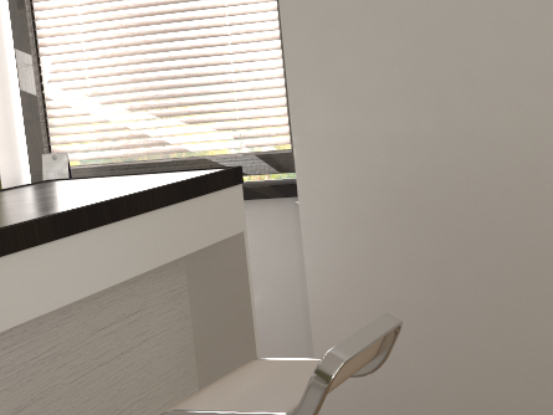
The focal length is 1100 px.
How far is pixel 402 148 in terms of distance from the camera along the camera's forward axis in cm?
366

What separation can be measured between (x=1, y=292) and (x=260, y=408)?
55 cm

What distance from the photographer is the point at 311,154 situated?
3.77 meters

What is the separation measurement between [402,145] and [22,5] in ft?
5.52

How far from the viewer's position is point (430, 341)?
372 centimetres

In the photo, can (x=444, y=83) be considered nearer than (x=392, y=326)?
No

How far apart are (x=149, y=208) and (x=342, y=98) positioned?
117 centimetres

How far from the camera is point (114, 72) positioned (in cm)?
433

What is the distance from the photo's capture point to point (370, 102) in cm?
368

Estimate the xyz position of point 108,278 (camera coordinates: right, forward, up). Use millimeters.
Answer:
(-382, 2538, -164)

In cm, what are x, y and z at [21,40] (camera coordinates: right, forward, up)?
(-100, 440, 66)

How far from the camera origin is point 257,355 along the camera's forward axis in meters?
3.36

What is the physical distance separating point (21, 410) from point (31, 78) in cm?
214

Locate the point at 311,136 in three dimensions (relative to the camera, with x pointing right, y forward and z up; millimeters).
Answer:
(120, 3765, 244)

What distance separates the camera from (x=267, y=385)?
7.53 ft

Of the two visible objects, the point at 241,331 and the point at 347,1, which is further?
the point at 347,1

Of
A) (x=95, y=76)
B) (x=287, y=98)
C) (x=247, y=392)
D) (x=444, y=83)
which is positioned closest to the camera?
(x=247, y=392)

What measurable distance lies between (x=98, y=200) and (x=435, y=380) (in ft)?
5.21

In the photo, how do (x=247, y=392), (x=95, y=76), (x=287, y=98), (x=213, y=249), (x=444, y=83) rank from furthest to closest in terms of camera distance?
(x=95, y=76)
(x=287, y=98)
(x=444, y=83)
(x=213, y=249)
(x=247, y=392)

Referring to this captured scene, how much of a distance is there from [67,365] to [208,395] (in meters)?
0.60

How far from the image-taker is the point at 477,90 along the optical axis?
355 centimetres

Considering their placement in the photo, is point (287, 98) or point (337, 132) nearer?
point (337, 132)

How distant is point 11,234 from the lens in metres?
2.19
